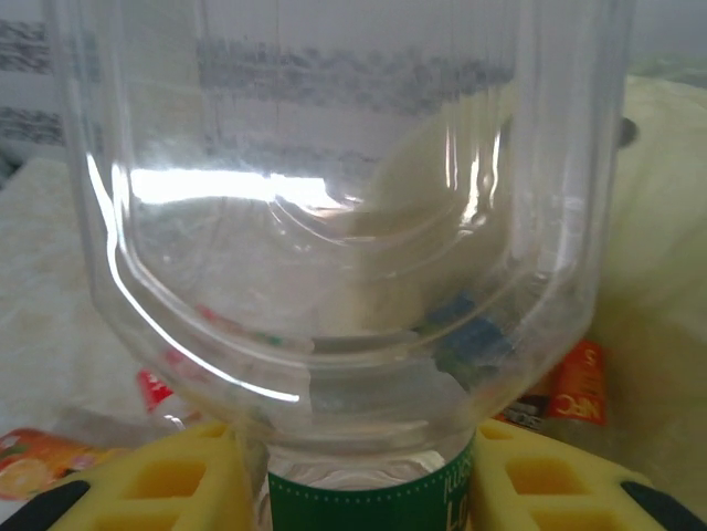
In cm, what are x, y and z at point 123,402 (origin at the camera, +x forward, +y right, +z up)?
(48.9, -26.2, -14.9)

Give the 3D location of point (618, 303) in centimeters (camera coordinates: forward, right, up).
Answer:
(37.9, 23.2, -2.9)

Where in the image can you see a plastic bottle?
[343,221]

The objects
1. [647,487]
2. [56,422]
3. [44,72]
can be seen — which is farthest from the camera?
[44,72]

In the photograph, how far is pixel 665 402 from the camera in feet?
1.135

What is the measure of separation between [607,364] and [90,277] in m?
0.620

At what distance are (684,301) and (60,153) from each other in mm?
845

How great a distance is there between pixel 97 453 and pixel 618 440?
0.490 metres

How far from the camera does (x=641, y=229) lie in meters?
0.326

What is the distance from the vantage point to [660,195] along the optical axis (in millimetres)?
302

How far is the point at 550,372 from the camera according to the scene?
0.401m

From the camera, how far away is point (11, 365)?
0.526 m

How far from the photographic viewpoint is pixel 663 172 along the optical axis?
291 millimetres

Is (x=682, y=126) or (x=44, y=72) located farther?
(x=44, y=72)

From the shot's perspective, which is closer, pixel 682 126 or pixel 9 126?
pixel 682 126

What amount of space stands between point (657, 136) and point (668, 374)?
191mm

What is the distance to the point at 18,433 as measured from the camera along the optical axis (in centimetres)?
42.7

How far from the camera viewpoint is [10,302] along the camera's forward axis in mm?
577
